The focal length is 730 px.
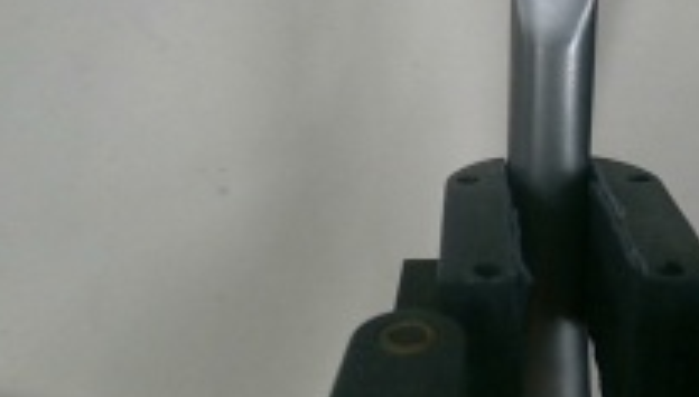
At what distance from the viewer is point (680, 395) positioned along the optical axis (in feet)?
0.233

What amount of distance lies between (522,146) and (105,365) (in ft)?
0.312

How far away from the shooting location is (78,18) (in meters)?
0.153

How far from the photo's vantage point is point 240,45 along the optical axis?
0.504ft

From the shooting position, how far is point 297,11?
15.4 cm

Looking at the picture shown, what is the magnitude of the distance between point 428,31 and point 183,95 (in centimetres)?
5.1

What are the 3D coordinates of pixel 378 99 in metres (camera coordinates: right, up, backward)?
(0.006, 0.021, -0.154)

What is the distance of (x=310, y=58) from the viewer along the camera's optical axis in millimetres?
154

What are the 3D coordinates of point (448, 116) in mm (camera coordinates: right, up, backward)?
(21, 18, -154)

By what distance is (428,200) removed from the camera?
0.153 metres

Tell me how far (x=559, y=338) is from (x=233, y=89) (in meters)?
0.088

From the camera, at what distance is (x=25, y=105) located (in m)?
0.152

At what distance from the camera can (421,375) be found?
6.2 cm

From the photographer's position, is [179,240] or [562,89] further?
[179,240]

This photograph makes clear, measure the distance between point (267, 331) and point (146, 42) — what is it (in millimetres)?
62

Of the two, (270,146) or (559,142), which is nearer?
(559,142)

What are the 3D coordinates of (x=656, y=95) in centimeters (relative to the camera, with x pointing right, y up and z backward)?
(6.9, 2.3, -15.5)

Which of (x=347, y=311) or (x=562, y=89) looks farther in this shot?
(x=347, y=311)

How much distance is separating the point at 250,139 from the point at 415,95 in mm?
35

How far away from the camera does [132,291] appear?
0.150 metres
